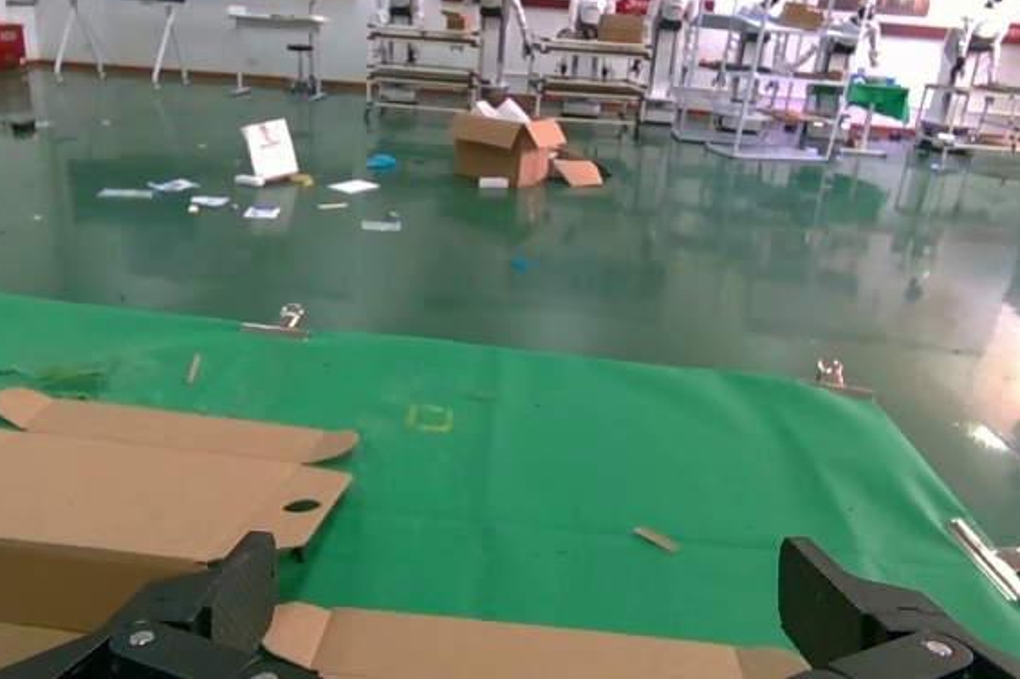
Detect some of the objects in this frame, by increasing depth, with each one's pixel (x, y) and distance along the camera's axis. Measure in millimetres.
brown cardboard box: [486, 147], 4347 mm
brown cardboard box: [798, 15], 4835 mm
brown cardboard box: [612, 27], 5551 mm
brown cardboard box: [455, 20], 5903 mm
white standing desk: [309, 26], 6193 mm

